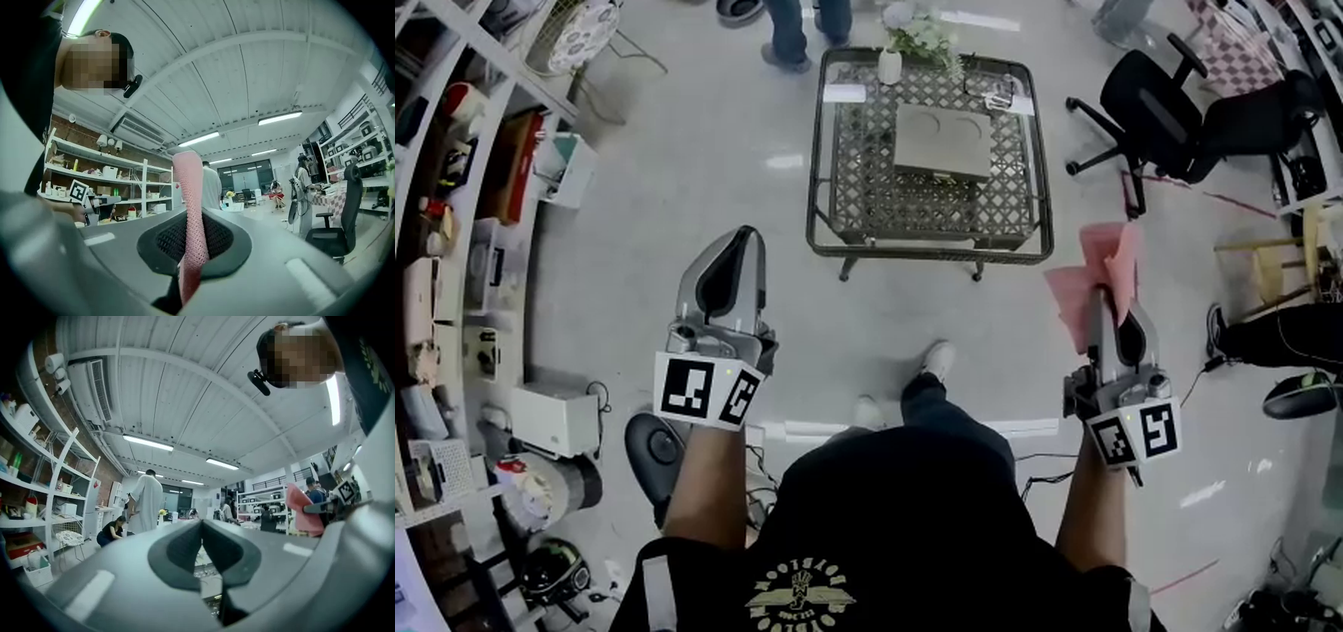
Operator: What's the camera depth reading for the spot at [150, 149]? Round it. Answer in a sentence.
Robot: Seen from the camera, the spot at [150, 149] lies at a depth of 281 cm.
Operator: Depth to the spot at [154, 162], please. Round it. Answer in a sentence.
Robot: The camera is separated from the spot at [154, 162] by 313 cm.
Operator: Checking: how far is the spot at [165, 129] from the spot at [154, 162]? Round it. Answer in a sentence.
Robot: A straight line from the spot at [165, 129] to the spot at [154, 162] would be 129 cm long.
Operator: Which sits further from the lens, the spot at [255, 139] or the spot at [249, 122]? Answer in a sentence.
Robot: Comparing how far the spot at [249, 122] and the spot at [255, 139] are from the camera, the farther is the spot at [255, 139].
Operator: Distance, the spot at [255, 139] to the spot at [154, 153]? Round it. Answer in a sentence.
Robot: Measured in 3D, the distance from the spot at [255, 139] to the spot at [154, 153] is 386 cm.
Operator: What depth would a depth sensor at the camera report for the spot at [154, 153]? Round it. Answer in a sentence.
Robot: From where the picture was taken, the spot at [154, 153] is about 299 cm away.
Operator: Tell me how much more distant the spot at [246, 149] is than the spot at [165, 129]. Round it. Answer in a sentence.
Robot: The spot at [246, 149] is farther from the camera than the spot at [165, 129] by 133 cm.
